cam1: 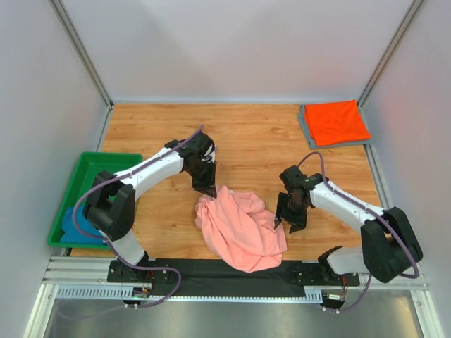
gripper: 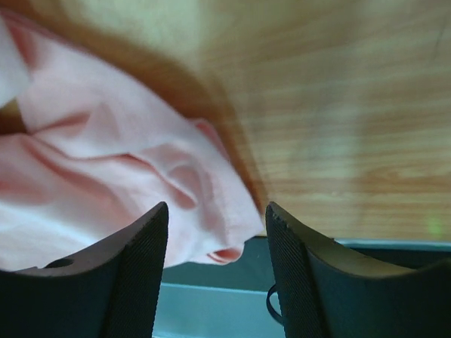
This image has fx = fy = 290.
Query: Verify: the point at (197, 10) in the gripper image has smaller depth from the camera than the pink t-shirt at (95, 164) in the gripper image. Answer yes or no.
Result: yes
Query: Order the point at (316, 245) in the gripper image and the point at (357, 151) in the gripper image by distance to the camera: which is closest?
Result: the point at (316, 245) in the gripper image
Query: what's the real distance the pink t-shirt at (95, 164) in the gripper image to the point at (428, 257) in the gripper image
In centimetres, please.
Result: around 23 cm
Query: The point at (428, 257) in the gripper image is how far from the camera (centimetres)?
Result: around 21 cm
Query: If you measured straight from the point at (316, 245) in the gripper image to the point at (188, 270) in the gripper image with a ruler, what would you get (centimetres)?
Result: around 24 cm
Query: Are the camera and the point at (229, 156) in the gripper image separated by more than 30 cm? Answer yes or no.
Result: no
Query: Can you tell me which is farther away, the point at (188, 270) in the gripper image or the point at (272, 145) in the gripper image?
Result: the point at (188, 270) in the gripper image
